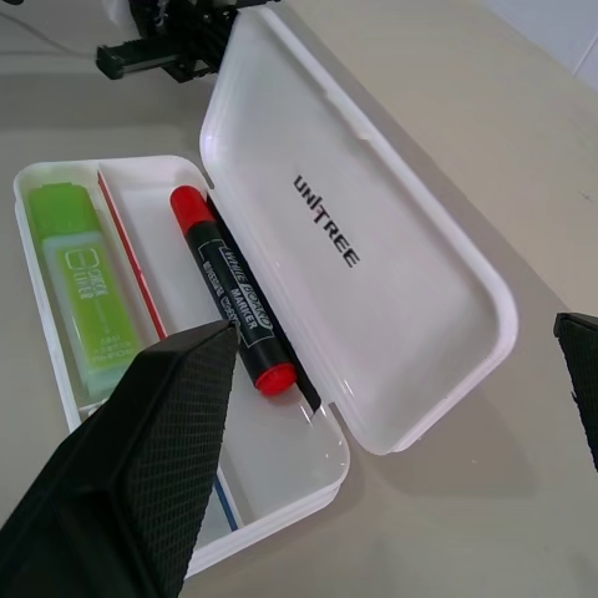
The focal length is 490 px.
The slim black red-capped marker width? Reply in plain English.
1.7 cm
